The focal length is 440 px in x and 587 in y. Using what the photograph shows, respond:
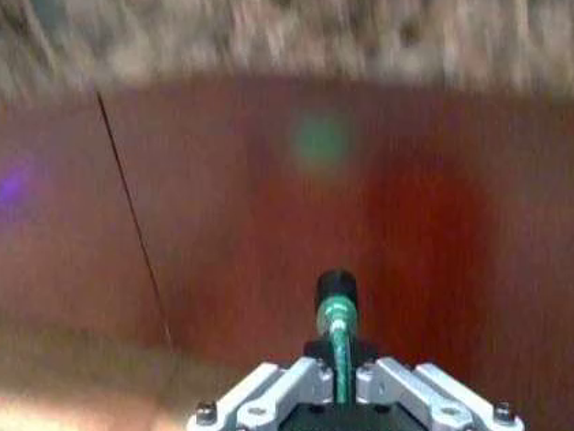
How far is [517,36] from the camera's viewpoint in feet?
0.847

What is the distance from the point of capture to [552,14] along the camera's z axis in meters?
0.246

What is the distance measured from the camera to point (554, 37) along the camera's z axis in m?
0.251

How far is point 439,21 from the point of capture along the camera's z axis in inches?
10.64

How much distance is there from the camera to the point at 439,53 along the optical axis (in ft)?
0.916
